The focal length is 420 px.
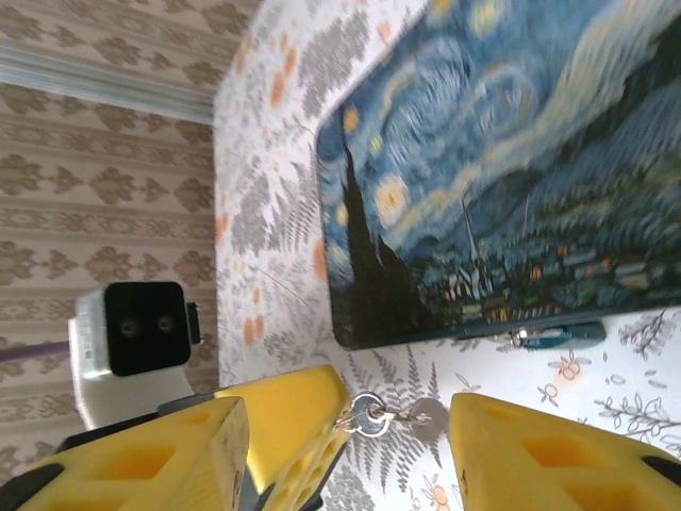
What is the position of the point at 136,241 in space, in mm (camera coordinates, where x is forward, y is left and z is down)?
(717, 359, -24)

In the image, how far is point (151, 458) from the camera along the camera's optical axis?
0.07 meters

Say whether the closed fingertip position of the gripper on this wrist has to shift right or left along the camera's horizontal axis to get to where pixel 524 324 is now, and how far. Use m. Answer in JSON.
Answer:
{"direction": "right", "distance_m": 0.053}

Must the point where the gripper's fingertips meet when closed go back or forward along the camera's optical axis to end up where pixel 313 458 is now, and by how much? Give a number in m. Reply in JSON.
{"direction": "forward", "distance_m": 0.048}

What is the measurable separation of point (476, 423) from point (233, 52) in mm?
764

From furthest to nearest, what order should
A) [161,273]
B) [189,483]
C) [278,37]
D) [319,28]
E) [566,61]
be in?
[161,273] > [278,37] > [319,28] > [566,61] > [189,483]

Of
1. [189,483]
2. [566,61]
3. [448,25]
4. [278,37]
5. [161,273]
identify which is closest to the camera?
[189,483]

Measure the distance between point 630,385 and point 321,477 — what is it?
12.8cm

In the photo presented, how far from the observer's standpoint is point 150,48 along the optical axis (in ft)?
2.23

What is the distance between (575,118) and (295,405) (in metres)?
0.12

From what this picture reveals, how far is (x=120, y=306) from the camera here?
17.8cm

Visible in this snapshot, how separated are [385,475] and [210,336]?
1.719ft

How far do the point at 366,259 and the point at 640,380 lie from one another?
120 millimetres

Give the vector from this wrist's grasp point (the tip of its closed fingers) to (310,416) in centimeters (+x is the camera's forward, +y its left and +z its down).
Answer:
(4.1, 1.2, 1.7)

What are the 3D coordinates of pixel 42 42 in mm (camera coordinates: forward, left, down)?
(644, 473, -334)

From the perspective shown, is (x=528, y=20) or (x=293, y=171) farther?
(x=293, y=171)

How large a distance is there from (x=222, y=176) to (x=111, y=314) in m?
0.54

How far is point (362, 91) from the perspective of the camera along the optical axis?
20.0 centimetres

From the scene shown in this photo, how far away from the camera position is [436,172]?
156 mm

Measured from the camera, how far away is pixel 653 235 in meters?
0.10

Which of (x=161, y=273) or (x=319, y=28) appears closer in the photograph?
(x=319, y=28)

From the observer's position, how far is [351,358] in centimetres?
33.5

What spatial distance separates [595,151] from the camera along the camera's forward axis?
10.7 cm

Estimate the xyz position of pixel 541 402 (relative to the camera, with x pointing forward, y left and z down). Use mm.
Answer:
(196, -94, 70)

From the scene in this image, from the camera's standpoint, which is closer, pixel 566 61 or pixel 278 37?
pixel 566 61

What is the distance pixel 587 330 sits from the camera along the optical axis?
0.546 feet

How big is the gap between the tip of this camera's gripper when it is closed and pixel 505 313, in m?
0.06
